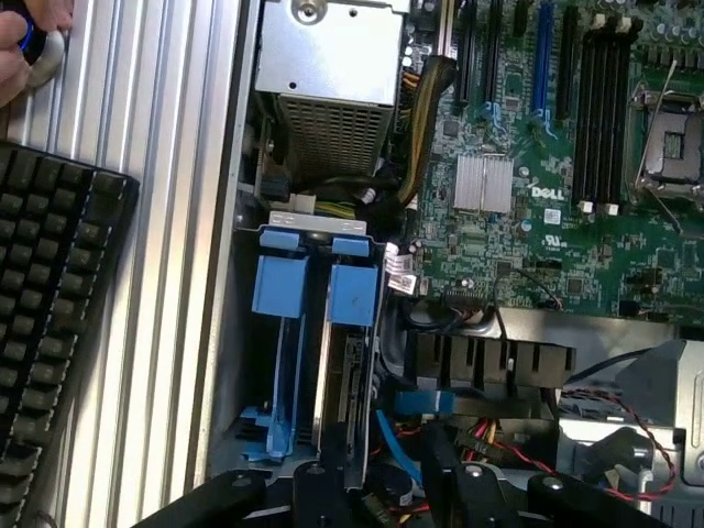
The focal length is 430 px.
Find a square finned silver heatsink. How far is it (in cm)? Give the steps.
Pixel: (485, 176)
Opposite edges: (456, 181), (512, 185)
Apparent size = sqrt((512 - 456)^2 + (185 - 181)^2) = 56 px
Physical size ≈ 4.3 cm
Distance = focal length * physical size / apparent size = 430 * 4.3 / 56 = 33.0 cm
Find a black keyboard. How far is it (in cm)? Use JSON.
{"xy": [67, 209], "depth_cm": 31.4}
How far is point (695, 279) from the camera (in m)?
0.34
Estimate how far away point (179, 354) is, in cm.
35.1
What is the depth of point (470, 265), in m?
0.33
